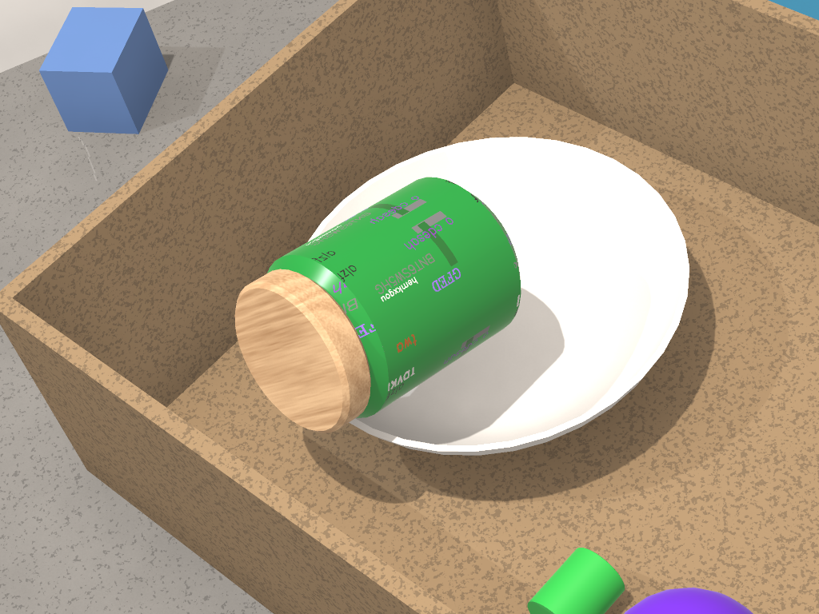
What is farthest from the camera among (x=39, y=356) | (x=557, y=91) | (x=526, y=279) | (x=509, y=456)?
(x=557, y=91)

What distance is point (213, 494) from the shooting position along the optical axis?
2.134ft

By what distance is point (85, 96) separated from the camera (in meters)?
0.91

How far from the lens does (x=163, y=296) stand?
76.1 cm

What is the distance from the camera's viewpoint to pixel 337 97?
0.79 meters

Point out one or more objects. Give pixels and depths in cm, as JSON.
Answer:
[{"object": "block", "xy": [104, 69], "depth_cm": 89.3}, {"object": "jar", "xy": [378, 304], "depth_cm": 67.1}]

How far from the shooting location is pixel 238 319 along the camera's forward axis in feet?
2.30

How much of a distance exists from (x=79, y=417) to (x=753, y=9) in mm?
326

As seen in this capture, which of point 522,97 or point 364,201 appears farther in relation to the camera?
point 522,97

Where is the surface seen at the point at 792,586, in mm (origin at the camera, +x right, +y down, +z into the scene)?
(149, 109, 676)

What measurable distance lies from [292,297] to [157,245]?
0.10m

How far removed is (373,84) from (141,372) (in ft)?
0.56

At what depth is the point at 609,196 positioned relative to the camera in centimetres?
78.3

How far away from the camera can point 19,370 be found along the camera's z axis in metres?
0.83

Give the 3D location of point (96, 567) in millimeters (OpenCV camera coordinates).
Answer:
(-135, 112, 751)

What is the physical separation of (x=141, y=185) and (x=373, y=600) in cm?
22.1

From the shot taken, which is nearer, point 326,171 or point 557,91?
point 326,171

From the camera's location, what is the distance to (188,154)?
0.73m
